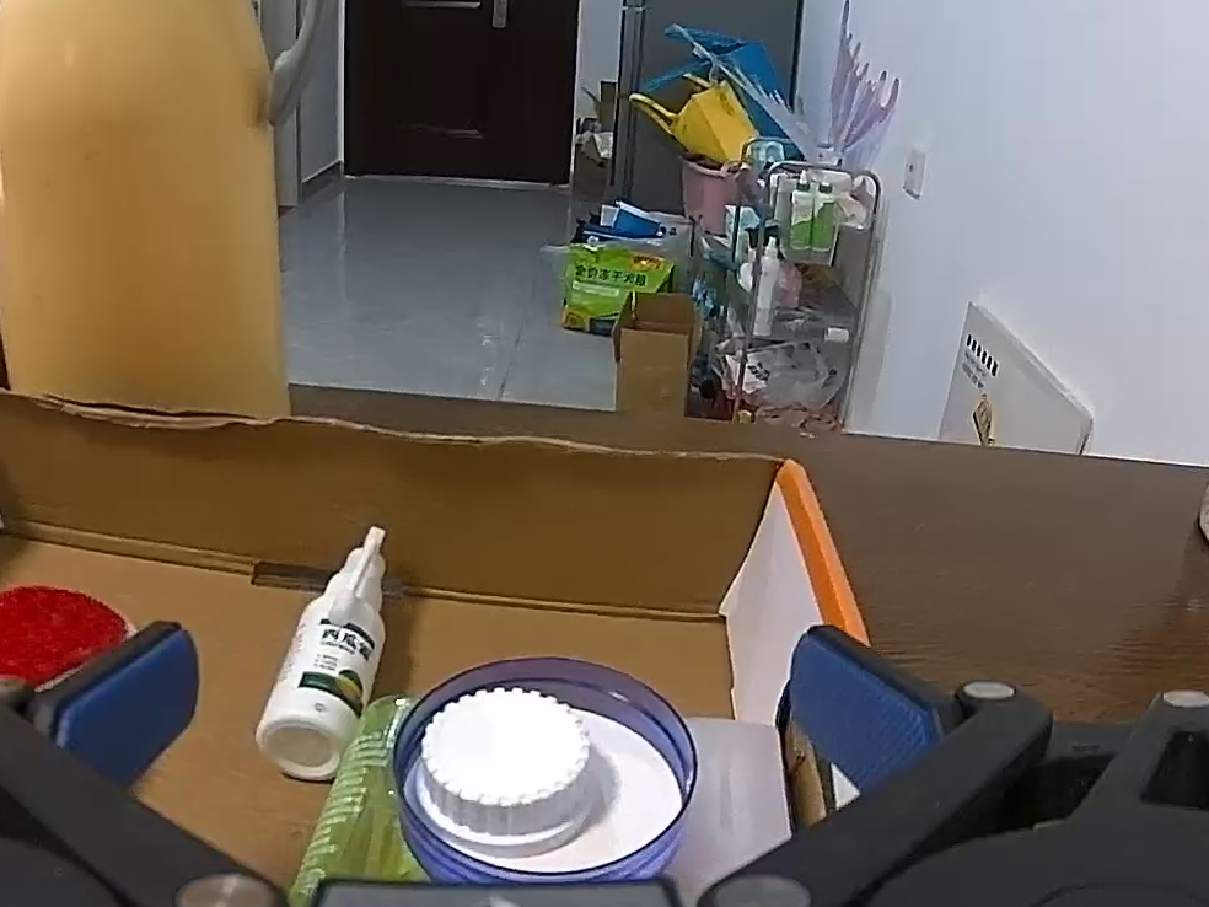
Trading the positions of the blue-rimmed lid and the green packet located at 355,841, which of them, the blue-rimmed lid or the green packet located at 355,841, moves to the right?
The green packet.
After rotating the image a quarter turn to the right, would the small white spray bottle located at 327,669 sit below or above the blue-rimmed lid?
Above.
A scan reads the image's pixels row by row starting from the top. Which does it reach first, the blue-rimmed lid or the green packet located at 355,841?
The blue-rimmed lid.
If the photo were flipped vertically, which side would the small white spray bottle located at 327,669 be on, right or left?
Left.
